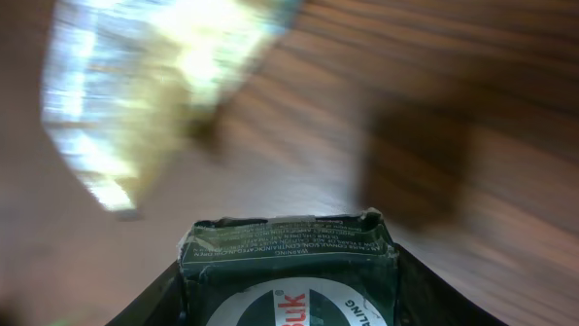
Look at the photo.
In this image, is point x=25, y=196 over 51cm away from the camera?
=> no
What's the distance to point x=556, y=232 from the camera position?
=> Maybe 12.8cm.
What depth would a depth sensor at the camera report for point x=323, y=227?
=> It's about 8.4cm away.
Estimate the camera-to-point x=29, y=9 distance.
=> The camera is 26.2cm from point x=29, y=9.
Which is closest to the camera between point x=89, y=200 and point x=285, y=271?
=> Point x=285, y=271, by the look of it.
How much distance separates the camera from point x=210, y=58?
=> 16.7cm, roughly.
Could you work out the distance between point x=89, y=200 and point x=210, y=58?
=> My estimate is 18.3cm.
